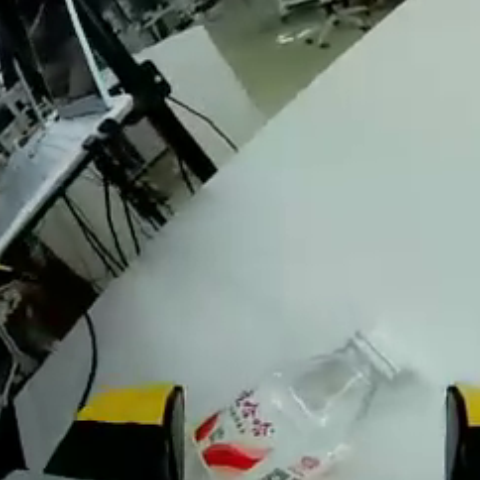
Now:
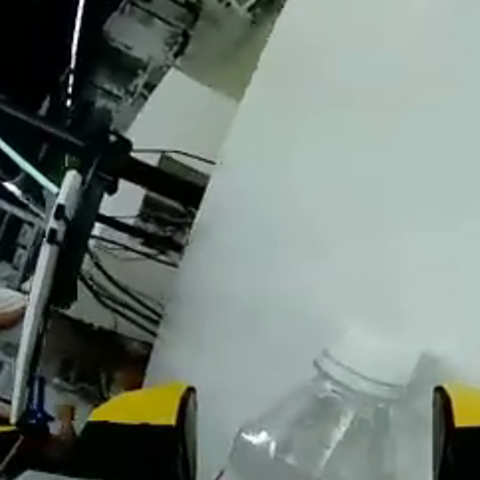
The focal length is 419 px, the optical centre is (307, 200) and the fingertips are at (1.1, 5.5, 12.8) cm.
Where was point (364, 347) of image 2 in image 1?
[382, 336]
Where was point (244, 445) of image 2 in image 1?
[272, 377]
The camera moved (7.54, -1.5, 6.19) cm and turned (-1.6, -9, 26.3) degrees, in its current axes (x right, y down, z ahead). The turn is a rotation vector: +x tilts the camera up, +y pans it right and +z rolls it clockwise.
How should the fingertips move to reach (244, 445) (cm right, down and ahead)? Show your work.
In image 1: (272, 377)
Lens distortion: too large to triangulate
Estimated depth ≈ 13.3 cm
Right of the camera ≈ -2.3 cm
Down from the camera ≈ 9.0 cm
Offset = (right, down, depth) − fingertips = (-2.3, 9.0, 13.3) − (1.1, 5.5, 12.8) = (-3.4, 3.5, 0.5) cm
Is that point where the fingertips would close? no
